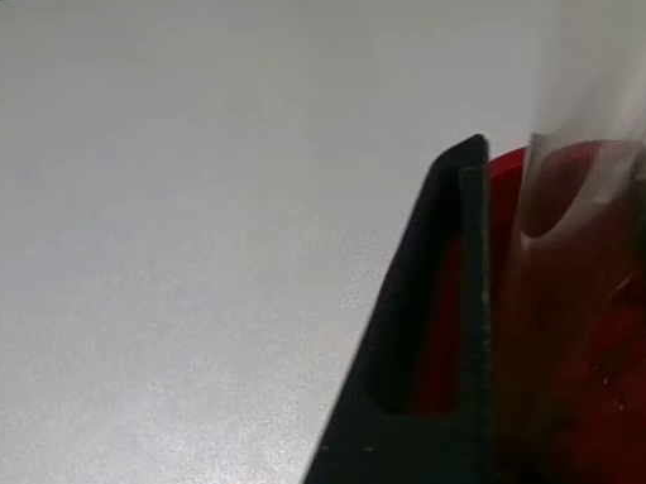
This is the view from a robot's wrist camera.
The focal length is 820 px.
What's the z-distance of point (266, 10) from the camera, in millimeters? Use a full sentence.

Looking through the camera, point (266, 10) is about 287 millimeters away.

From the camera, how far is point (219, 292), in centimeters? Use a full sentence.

Point (219, 292) sits 26.0 centimeters from the camera.

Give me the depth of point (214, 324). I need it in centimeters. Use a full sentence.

From the lens, point (214, 324) is about 25.8 centimeters away.

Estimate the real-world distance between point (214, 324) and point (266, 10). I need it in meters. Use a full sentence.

The segment joining point (214, 324) and point (266, 10) has a length of 0.109 meters.

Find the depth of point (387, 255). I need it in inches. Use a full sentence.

The estimated depth of point (387, 255) from the camera is 9.9 inches.

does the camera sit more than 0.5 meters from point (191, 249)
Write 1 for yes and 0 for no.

0

